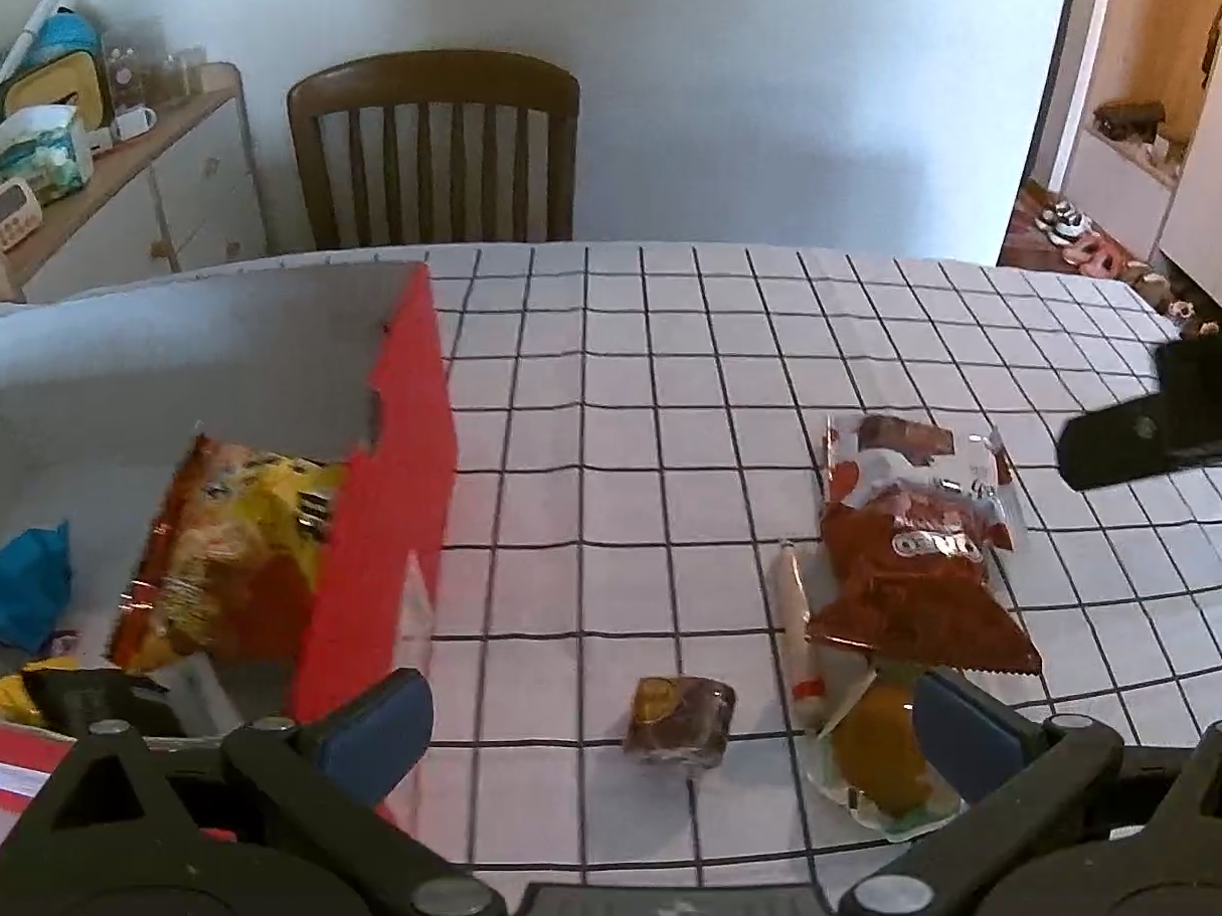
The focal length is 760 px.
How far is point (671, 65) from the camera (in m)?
0.96
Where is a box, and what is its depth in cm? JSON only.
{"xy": [381, 520], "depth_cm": 22.1}
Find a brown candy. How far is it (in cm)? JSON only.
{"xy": [680, 723], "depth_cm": 23.4}
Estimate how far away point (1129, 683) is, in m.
0.28
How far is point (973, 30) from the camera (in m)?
0.93
